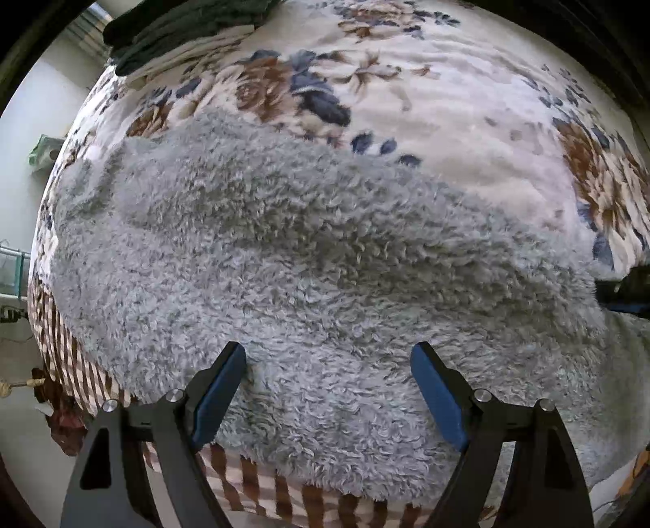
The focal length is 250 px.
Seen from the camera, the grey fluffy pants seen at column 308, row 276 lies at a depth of 15.3 centimeters.
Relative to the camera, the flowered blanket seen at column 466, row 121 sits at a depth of 17.5 centimeters.
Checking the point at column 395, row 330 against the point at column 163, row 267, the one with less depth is the point at column 395, row 330.
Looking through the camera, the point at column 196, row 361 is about 13.5 centimeters away.
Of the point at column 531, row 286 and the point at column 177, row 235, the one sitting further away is the point at column 177, row 235.
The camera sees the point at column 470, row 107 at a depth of 17.6 centimeters.
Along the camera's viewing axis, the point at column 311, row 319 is 14.9 centimeters out.
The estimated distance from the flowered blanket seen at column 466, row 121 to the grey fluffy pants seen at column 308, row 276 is 20.7 centimeters.
